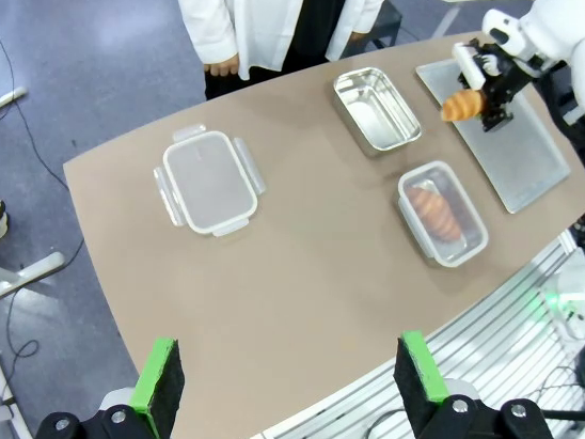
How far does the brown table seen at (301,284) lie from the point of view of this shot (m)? About 0.657m from the camera.
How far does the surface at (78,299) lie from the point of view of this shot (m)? About 1.389m from the camera.
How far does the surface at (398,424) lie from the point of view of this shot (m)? About 0.727m from the camera.
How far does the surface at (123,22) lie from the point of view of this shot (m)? About 1.847m from the camera.
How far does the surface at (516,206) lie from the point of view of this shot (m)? About 0.785m from the camera.
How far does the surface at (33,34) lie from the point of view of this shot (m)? About 1.745m from the camera.
